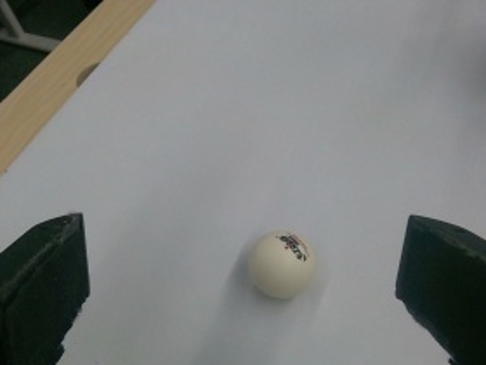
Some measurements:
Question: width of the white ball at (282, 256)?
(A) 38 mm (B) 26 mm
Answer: (A)

